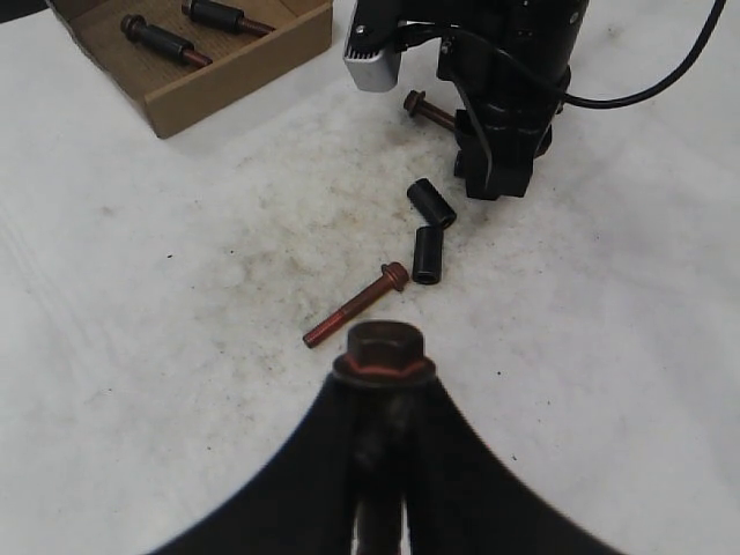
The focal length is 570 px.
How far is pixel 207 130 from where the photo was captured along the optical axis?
1.326 feet

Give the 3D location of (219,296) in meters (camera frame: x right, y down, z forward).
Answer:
(-0.092, 0.027, 0.346)

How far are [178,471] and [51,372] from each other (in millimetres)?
92

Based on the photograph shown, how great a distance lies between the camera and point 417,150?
407 millimetres

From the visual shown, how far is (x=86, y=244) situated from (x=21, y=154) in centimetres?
8.8

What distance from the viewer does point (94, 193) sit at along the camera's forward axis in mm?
374

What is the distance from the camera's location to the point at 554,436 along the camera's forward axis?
320 mm

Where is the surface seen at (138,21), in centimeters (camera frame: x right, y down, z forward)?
(-17.1, -17.0, 42.4)

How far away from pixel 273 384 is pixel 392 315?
0.08 metres

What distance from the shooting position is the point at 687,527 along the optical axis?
302 millimetres

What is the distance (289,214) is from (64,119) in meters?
0.17

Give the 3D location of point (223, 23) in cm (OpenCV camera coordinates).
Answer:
(-11.1, -17.3, 43.5)

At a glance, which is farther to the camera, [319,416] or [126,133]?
[126,133]

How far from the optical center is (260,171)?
0.39 metres

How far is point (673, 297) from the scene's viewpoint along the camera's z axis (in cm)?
36.4

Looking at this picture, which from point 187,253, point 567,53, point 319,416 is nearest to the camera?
point 319,416

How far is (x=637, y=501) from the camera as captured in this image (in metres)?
0.31

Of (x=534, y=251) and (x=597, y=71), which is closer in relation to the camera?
(x=534, y=251)

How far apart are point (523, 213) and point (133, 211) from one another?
257 millimetres

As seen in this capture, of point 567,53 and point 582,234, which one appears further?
point 582,234

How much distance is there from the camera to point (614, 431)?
1.060 ft

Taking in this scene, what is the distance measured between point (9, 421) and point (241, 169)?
0.20 metres

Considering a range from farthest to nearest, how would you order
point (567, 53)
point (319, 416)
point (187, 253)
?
1. point (187, 253)
2. point (567, 53)
3. point (319, 416)
